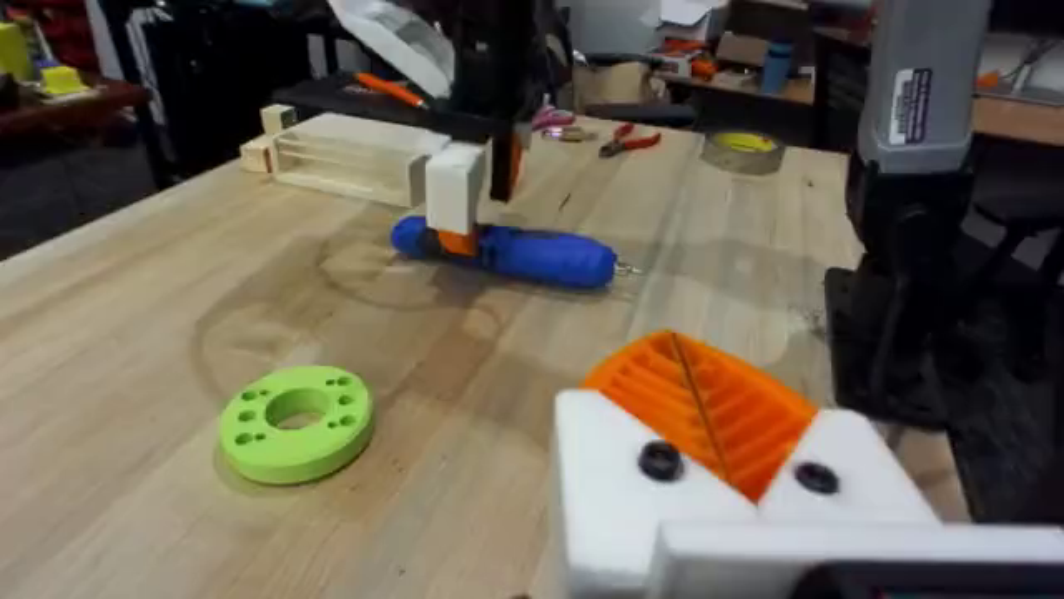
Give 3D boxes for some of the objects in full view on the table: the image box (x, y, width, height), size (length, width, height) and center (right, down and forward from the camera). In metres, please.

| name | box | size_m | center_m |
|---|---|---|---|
| lime green plastic ring | [219, 366, 153, 118] | [0.083, 0.082, 0.021] | [-0.141, 0.078, 0.367] |

